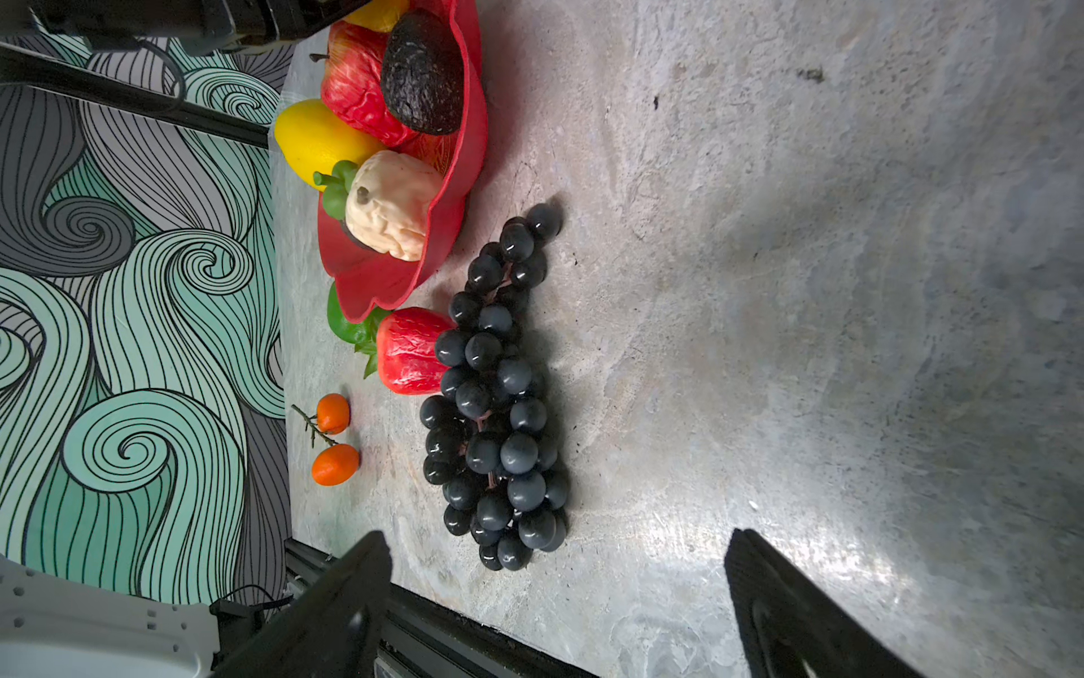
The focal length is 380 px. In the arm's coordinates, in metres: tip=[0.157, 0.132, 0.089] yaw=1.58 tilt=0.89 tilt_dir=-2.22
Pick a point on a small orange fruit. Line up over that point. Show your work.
Small orange fruit: pixel (336, 464)
Spot straight below the gripper: (697, 470)
Gap right in the image ≈ -0.371 m
Gap up in the image ≈ -0.069 m
Image right, in the arm's axes = (cos(yaw), sin(yaw)) = (cos(1.58), sin(1.58)) = (-0.009, 1.000)
Image up, in the arm's axes = (-sin(yaw), cos(yaw)) = (-1.000, -0.009)
Move = gap right · image right + gap up · image up = -0.371 · (-0.009, 1.000) + (-0.069) · (-1.000, -0.009) = (0.072, -0.370) m
Target = tip + move = (0.157, 0.132) + (0.072, -0.370) = (0.229, -0.238) m
Length of the move = √(0.072² + (-0.370)²) = 0.377 m
Lined up already (within 0.02 m)? 0.377 ≥ 0.02, so no
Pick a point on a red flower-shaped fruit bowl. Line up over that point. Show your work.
Red flower-shaped fruit bowl: pixel (374, 278)
Spot straight below the gripper: (697, 470)
Gap right in the image ≈ -0.253 m
Gap up in the image ≈ 0.097 m
Image right, in the arm's axes = (cos(yaw), sin(yaw)) = (cos(1.58), sin(1.58)) = (-0.009, 1.000)
Image up, in the arm's axes = (-sin(yaw), cos(yaw)) = (-1.000, -0.009)
Move = gap right · image right + gap up · image up = -0.253 · (-0.009, 1.000) + 0.097 · (-1.000, -0.009) = (-0.095, -0.254) m
Target = tip + move = (0.157, 0.132) + (-0.095, -0.254) = (0.062, -0.122) m
Length of the move = √((-0.095)² + (-0.254)²) = 0.271 m
Lined up already (within 0.02 m)? 0.271 ≥ 0.02, so no
